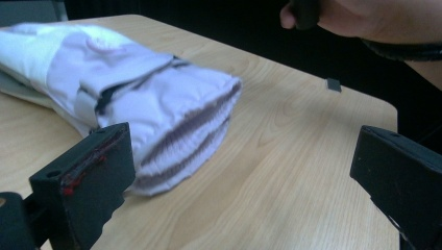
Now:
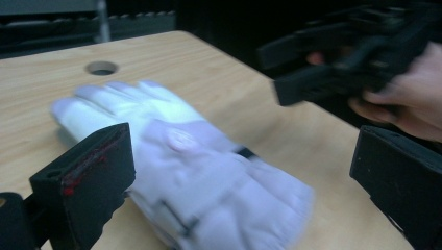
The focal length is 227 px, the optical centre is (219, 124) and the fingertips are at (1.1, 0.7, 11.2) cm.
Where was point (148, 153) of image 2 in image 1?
[69, 57]
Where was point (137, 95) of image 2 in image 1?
[66, 26]
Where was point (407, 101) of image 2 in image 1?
out of view
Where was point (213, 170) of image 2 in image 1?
[135, 64]
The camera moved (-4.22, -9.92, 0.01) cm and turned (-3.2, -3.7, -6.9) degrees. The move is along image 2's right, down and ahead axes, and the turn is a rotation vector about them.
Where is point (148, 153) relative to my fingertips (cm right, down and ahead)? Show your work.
Match in image 1: (69, 57)
Lens distortion: small
With the camera's turn undone = (69, 57) rotated by (3.2, 3.7, 6.9) degrees = (96, 29)
Shift in y = 29 − 153 = -124 px
Pixels from centre = 29 − 124 = -95 px
Depth = (focal length × move down − pixels from centre × move ahead) / shift = (227 × (-9.92) − (-95) × 0.01) / (-124) = (-2251.84 − (-0.95)) / (-124) = -2250.89 / (-124) = 18.2 cm
Right of the camera = (x − centre x) × depth / focal length = (148 − 219) × 18.2 / 227 = -5.7 cm
Down from the camera = (y − centre y) × depth / focal length = (153 − 124) × 18.2 / 227 = 2.3 cm
From the fingertips = (right, down, depth) − fingertips = (-5.7, 2.3, 18.2) − (1.1, 0.7, 11.2) = (-6.8, 1.6, 7.0) cm
Would closing now pinch that exact spot? no
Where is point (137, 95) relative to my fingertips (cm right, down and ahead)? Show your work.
Match in image 1: (66, 26)
Lens distortion: small
With the camera's turn undone = (66, 26) rotated by (3.2, 3.7, 6.9) degrees = (96, -2)
Shift in y = -2 − 95 = -97 px
Pixels from centre = -2 − 124 = -126 px
Depth = (focal length × move down − pixels from centre × move ahead) / shift = (227 × (-9.92) − (-126) × 0.01) / (-97) = (-2251.84 − (-1.26)) / (-97) = -2250.58 / (-97) = 23.2 cm
Right of the camera = (x − centre x) × depth / focal length = (137 − 219) × 23.2 / 227 = -8.4 cm
Down from the camera = (y − centre y) × depth / focal length = (95 − 124) × 23.2 / 227 = -3.0 cm
From the fingertips = (right, down, depth) − fingertips = (-8.4, -3.0, 23.2) − (1.1, 0.7, 11.2) = (-9.5, -3.7, 12.0) cm
Would closing now pinch that exact spot? no
